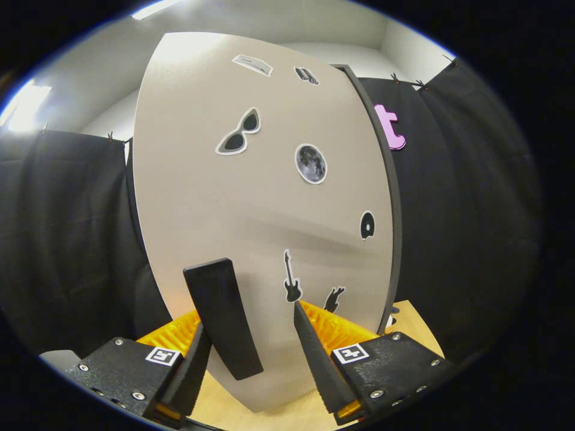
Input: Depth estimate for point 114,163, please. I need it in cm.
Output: 81.6 cm.
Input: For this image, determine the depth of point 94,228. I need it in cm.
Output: 64.9 cm.
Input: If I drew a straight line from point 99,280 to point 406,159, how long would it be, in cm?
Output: 168.6 cm.
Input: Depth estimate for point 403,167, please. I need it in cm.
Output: 78.2 cm.
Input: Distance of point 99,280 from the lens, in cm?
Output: 60.1 cm.
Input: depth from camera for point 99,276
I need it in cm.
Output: 60.8 cm.
